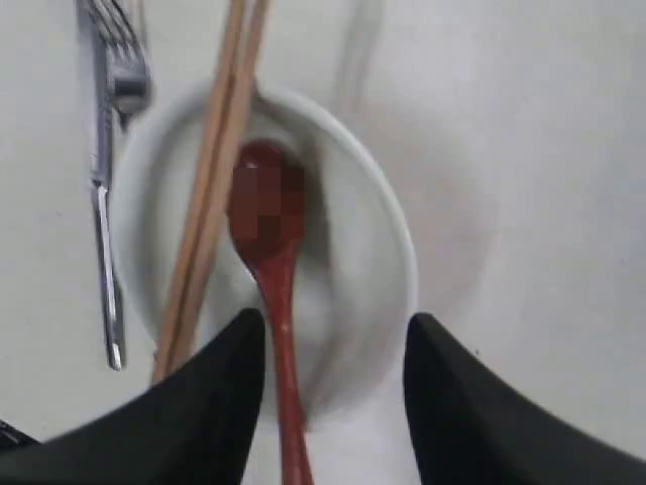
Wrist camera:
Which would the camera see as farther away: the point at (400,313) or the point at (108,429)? Of the point at (400,313) and the point at (108,429), the more remote from the camera is the point at (400,313).
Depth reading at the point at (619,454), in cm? The camera sees the point at (619,454) at a depth of 6.5 cm.
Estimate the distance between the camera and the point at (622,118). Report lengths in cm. The camera's distance to the point at (622,118) comes out to 16.6 cm.
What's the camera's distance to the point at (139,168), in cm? The point at (139,168) is at a depth of 19.5 cm.
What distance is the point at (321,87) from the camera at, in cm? The camera is separated from the point at (321,87) by 20.9 cm.
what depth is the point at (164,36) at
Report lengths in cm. In this image, the depth of the point at (164,36) is roughly 23.7 cm.
